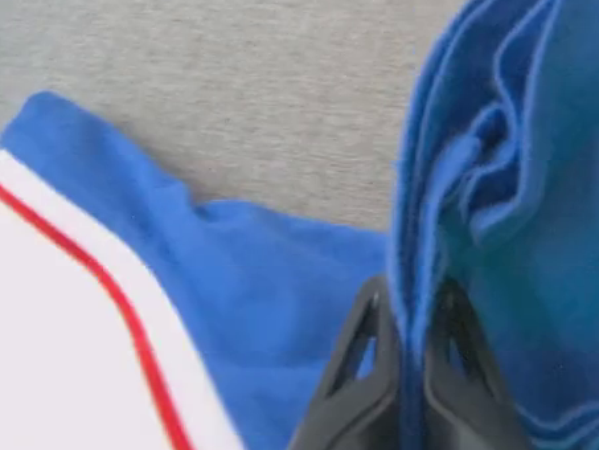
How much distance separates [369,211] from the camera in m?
0.213

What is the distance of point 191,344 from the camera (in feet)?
0.637

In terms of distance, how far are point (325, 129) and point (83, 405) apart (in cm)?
11.6

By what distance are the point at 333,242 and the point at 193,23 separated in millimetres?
134

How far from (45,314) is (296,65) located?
123mm

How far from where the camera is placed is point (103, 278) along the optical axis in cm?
21.5

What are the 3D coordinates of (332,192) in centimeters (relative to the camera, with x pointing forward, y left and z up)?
(22.1, -1.1, 1.1)

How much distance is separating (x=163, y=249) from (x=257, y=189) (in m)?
0.038

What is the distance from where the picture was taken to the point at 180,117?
0.259 meters

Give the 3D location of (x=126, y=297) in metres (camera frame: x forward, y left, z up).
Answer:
(0.209, 0.051, -0.022)

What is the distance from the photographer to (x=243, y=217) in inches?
8.34

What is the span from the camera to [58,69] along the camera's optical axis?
0.295 meters

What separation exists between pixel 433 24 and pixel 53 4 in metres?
0.182

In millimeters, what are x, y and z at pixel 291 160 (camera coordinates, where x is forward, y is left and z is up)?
(233, 2, 23)

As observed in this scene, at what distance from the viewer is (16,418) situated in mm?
206

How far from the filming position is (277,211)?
0.225 metres

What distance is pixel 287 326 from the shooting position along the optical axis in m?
0.187
